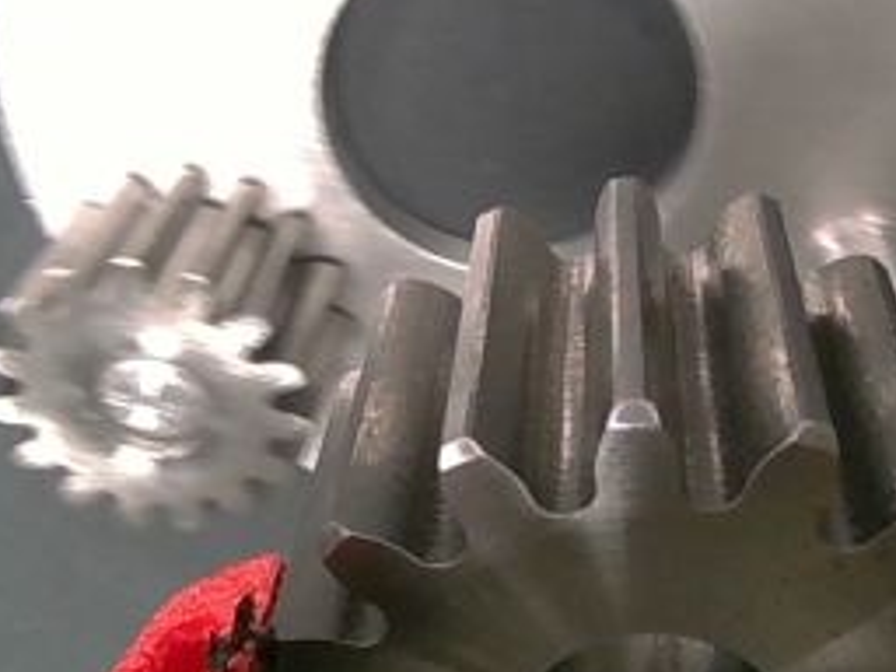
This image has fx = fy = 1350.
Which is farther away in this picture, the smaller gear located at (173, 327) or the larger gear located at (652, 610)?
smaller gear
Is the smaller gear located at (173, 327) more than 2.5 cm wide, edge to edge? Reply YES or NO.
YES
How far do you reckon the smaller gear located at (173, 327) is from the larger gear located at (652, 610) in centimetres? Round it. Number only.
10
